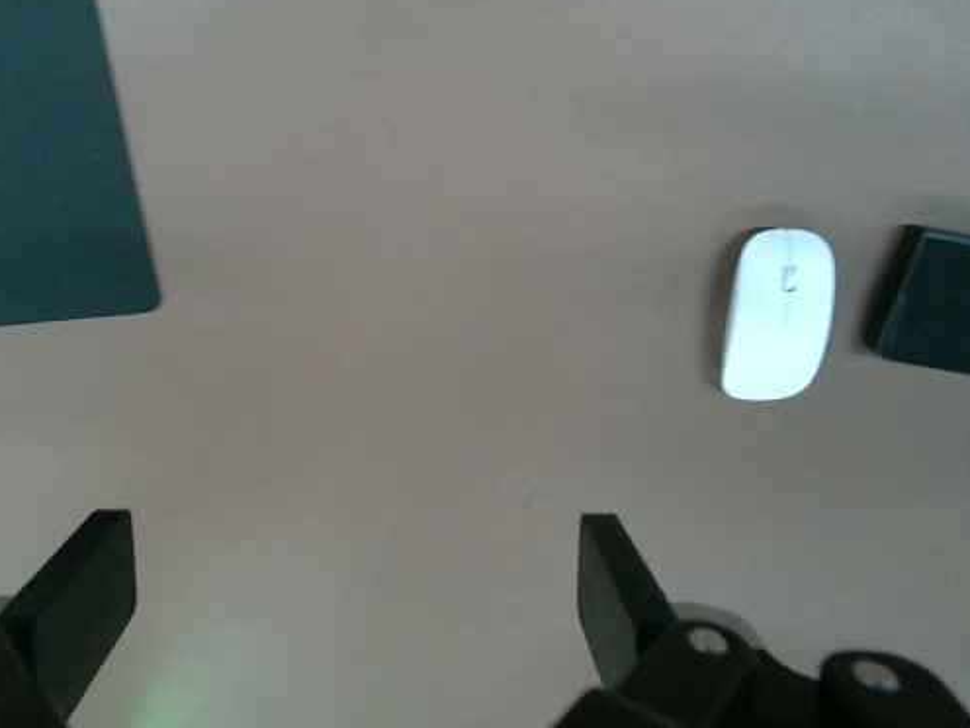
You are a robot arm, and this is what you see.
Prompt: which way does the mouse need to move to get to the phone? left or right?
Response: right

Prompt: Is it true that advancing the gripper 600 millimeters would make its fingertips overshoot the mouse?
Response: yes

